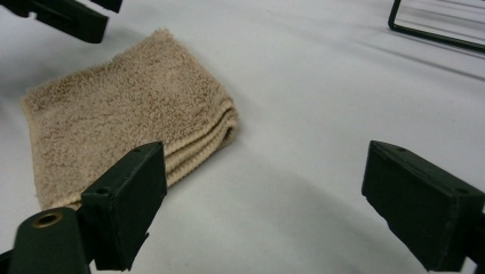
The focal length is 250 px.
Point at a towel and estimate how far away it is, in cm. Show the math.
Position in the image: (146, 98)
Edge pixels: (33, 169), (218, 82)
Apparent span = sqrt((218 - 33)^2 + (169 - 82)^2) = 204 px
Physical span ≈ 13.4 cm
Depth = focal length * physical span / apparent span = 250 * 13.4 / 204 = 16.4 cm
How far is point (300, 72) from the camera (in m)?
0.186
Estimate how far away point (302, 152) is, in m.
0.151
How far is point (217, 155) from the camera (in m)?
0.159
